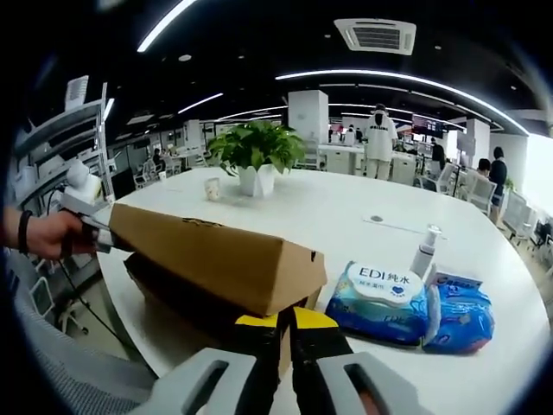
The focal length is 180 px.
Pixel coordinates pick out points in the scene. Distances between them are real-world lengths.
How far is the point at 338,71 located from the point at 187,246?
4360mm

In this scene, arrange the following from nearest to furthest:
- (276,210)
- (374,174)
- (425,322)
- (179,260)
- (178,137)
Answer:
(179,260) → (425,322) → (276,210) → (374,174) → (178,137)

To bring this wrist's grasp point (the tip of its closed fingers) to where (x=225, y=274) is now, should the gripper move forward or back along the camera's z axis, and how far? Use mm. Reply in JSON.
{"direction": "back", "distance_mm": 40}

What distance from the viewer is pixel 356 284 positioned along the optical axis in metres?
0.21

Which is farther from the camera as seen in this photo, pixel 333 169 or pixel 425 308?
pixel 333 169

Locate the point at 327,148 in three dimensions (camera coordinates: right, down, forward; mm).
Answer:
(739, -1335, 2997)

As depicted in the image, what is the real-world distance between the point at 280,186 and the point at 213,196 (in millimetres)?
310

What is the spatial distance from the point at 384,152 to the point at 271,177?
7.522 ft

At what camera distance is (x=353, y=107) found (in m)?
4.95

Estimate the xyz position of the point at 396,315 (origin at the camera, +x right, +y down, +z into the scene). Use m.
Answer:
(0.133, 0.111, 0.172)

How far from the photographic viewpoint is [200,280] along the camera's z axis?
91 mm

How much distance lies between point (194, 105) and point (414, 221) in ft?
19.26

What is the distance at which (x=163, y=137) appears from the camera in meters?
4.52

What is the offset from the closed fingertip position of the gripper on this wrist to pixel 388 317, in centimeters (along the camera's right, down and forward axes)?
(11.3, 6.0, 4.9)

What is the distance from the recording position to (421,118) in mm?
2114

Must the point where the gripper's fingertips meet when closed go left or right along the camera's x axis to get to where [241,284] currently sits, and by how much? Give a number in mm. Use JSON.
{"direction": "left", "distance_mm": 33}

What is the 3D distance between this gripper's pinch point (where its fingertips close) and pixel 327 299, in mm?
164

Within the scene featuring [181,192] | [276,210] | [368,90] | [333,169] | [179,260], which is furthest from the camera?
[368,90]

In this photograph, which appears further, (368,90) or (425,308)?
(368,90)

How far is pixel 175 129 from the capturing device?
4.77 m

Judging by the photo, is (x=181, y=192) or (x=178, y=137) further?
(x=178, y=137)

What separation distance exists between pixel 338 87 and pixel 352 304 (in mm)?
5875

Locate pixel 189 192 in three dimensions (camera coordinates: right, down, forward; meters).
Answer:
(-0.502, -0.162, 0.847)

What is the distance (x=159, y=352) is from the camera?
0.16 m

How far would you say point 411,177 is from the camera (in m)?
2.48

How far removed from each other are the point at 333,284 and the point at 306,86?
578.7 cm

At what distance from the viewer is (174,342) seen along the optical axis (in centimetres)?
18.5
